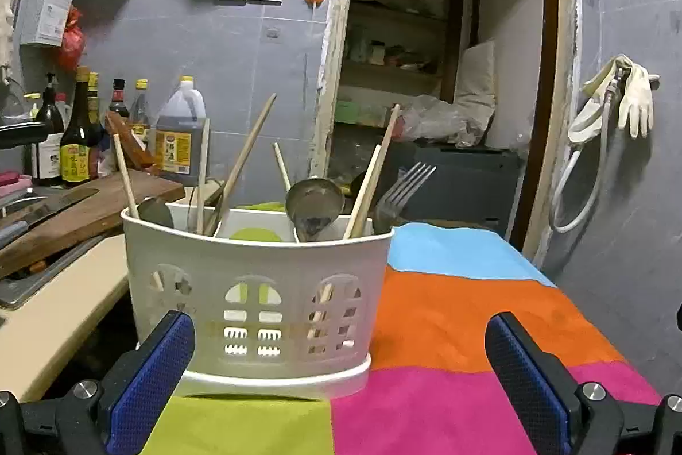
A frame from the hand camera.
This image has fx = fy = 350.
Is a rightward sweep from the image centre the one that risks meeting the striped cloth near <450, 401>? Answer in JSON.
Answer:
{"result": "yes"}
To spot the striped cloth near <450, 401> near the end of an edge-to-edge sweep of the photo, should the sweep begin at the left or right edge? Answer in JSON.
Answer:
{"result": "left"}
